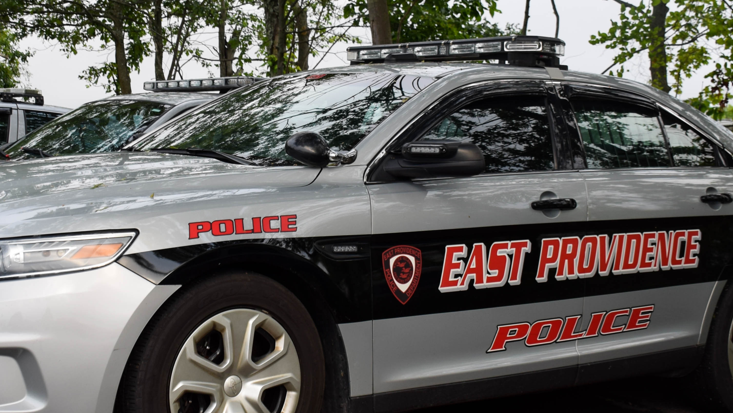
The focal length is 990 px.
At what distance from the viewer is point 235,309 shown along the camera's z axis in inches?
136

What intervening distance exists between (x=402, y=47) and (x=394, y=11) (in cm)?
727

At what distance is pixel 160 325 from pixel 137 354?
4.8 inches

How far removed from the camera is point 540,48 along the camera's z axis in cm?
493

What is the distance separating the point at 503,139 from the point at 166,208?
1.71 metres

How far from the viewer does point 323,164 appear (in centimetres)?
388

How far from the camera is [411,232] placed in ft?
12.9

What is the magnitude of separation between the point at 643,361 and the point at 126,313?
2647 mm

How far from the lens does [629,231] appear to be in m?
4.64

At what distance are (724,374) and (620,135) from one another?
1.36 meters

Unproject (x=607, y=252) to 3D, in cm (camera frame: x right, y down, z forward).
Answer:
(108, 21, 456)

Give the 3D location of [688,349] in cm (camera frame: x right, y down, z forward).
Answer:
(158, 70, 500)

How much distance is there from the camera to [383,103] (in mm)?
4305

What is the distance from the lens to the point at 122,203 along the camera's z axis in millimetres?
3385

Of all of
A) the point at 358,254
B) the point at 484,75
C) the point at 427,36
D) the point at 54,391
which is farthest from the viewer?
the point at 427,36

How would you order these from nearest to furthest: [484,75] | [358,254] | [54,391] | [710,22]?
[54,391]
[358,254]
[484,75]
[710,22]

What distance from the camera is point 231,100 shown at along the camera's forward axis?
509 centimetres

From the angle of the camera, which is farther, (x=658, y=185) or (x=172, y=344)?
(x=658, y=185)

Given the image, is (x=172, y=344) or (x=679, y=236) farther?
(x=679, y=236)

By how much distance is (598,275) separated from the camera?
4.53m

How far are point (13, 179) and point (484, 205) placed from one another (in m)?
1.90

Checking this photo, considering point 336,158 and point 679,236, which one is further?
point 679,236

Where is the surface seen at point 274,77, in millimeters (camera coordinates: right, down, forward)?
(-485, -678, 5204)
